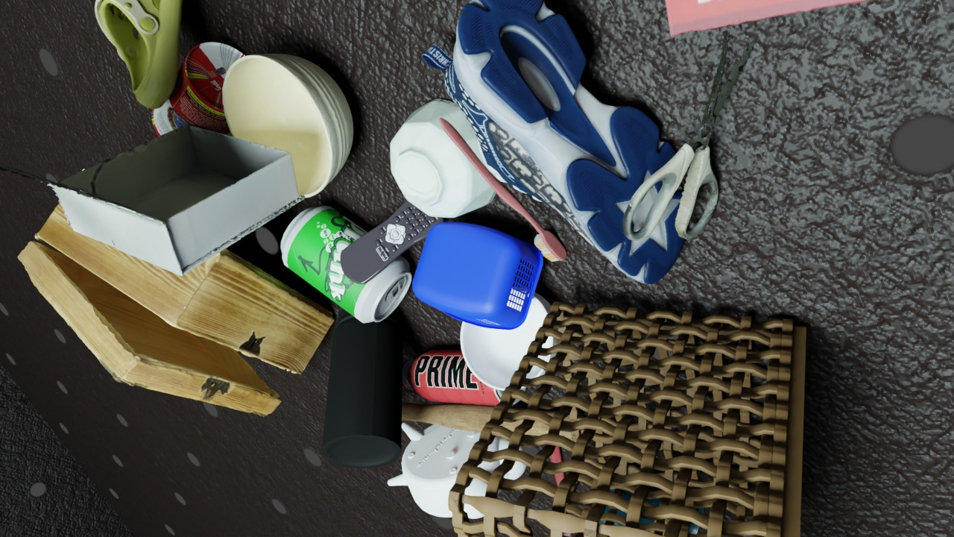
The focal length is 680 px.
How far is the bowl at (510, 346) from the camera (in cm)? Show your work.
Opposite edges: (538, 294), (487, 385)
Real size ≈ 10.8 cm
Size in pixels = sqrt((538 - 487)^2 + (385 - 294)^2) = 104 px
Depth = focal length * real size / size in pixels = 680 * 10.8 / 104 = 70.6 cm
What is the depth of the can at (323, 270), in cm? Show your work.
Opposite edges: (290, 223), (400, 303)
Real size ≈ 15.7 cm
Size in pixels = sqrt((400 - 290)^2 + (303 - 223)^2) = 136 px
Depth = focal length * real size / size in pixels = 680 * 15.7 / 136 = 78.5 cm
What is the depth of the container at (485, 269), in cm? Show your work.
Opposite edges: (420, 256), (535, 293)
Real size ≈ 11.8 cm
Size in pixels = sqrt((535 - 420)^2 + (293 - 256)^2) = 121 px
Depth = focal length * real size / size in pixels = 680 * 11.8 / 121 = 66.3 cm
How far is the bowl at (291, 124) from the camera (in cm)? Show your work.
Opposite edges: (231, 65), (344, 164)
Real size ≈ 15.9 cm
Size in pixels = sqrt((344 - 231)^2 + (164 - 65)^2) = 150 px
Depth = focal length * real size / size in pixels = 680 * 15.9 / 150 = 72.1 cm
